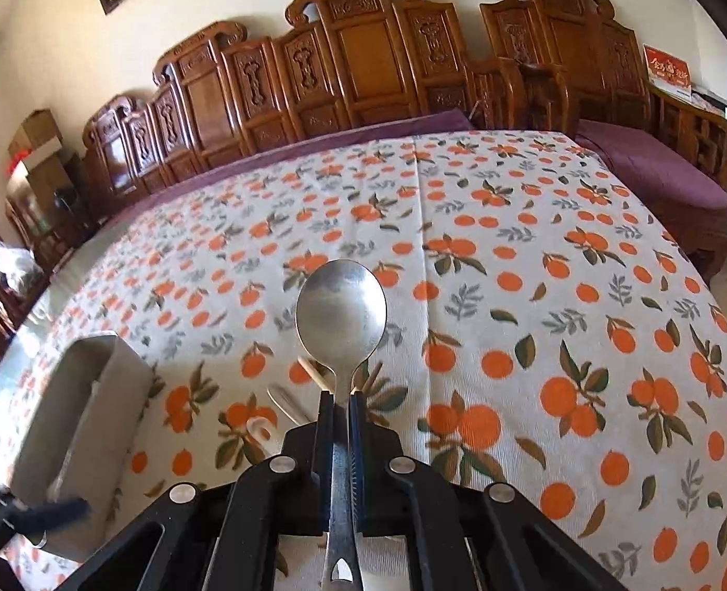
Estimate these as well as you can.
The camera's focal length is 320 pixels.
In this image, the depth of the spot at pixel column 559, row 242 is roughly 25.6 centimeters.
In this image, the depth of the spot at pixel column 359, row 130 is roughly 103.5 centimeters.
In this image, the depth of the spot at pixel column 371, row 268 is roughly 28.1 centimeters.
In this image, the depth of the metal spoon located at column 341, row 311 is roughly 14.3 centimeters.
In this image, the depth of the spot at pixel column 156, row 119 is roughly 114.7 centimeters.
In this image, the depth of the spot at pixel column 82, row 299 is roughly 43.5 centimeters.
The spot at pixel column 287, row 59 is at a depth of 97.3 centimeters.
